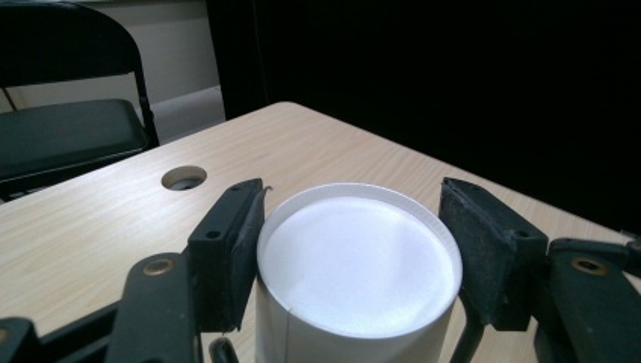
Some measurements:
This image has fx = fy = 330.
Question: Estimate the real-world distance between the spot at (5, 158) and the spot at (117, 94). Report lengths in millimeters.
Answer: About 634 mm apart.

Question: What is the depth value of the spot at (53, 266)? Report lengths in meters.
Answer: It's roughly 0.269 m from the lens.

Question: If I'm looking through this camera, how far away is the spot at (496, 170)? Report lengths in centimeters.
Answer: Roughly 99.3 cm.

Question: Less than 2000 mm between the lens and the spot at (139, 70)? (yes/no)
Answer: yes

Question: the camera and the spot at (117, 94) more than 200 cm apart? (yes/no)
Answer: no

